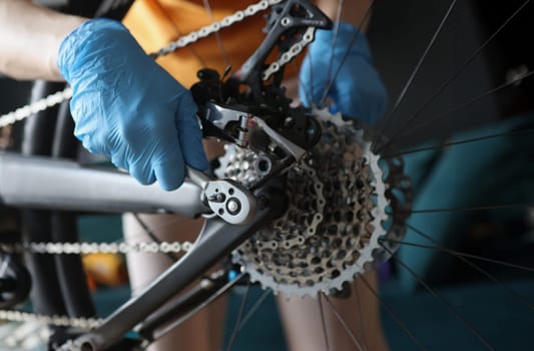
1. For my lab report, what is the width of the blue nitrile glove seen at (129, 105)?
Something like 0.091 metres.
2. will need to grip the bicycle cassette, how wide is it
About 0.165 metres across.
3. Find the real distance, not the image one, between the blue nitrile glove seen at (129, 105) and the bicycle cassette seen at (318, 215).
Roughly 0.188 metres in a straight line.
